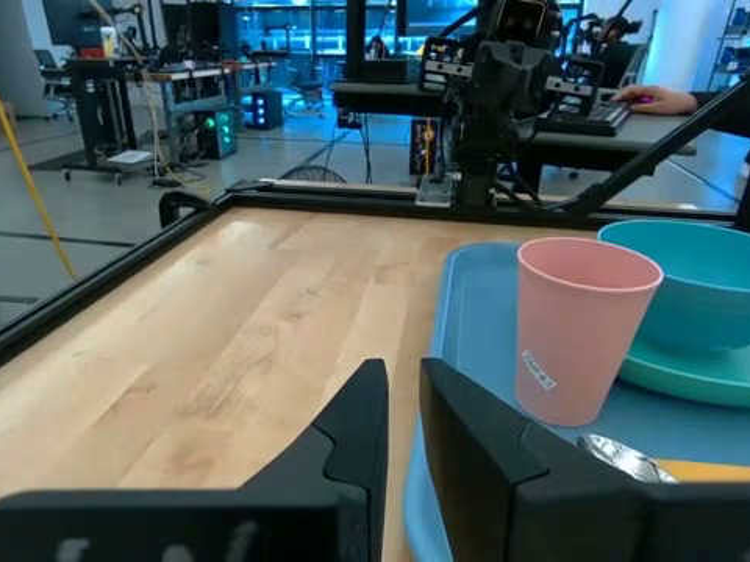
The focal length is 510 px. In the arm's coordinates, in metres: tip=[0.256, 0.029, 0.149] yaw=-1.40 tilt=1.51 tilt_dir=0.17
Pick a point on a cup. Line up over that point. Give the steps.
Cup: at (588, 289)
Going straight down, the gripper lands: below the picture
Offset right in the picture ≈ 0.123 m
Offset up in the picture ≈ 0.166 m
Picture right, in the arm's axes = (cos(yaw), sin(yaw)) = (cos(-1.40), sin(-1.40)) = (0.170, -0.985)
Picture up, in the arm's axes = (-sin(yaw), cos(yaw)) = (0.985, 0.170)
Move = offset right * picture right + offset up * picture up = 0.123 * (0.170, -0.985) + 0.166 * (0.985, 0.170) = (0.184, -0.093) m
Goal = tip + move = (0.256, 0.029) + (0.184, -0.093) = (0.440, -0.064) m
Distance to move = sqrt(0.184^2 + (-0.093)^2) = 0.206 m
Already lined up (within 0.02 m)? 0.206 >= 0.02, so no
